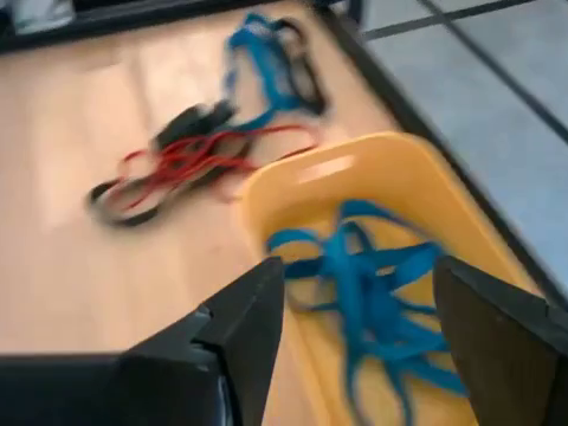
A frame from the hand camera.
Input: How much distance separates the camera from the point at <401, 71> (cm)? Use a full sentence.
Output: Relative to the camera, the point at <401, 71> sits at a depth of 174.6cm.
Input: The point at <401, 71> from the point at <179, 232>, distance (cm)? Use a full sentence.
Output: The distance separating the point at <401, 71> and the point at <179, 232> is roughly 169.3cm.
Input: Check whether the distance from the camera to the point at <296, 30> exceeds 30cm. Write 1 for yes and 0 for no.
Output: 1
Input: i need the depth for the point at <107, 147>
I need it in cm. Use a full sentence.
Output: The distance from the camera to the point at <107, 147> comes out to 38.1cm.
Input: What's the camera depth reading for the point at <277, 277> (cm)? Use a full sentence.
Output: The range from the camera to the point at <277, 277> is 9.3cm.
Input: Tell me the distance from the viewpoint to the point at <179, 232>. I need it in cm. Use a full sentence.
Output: The point at <179, 232> appears at a camera distance of 33.2cm.
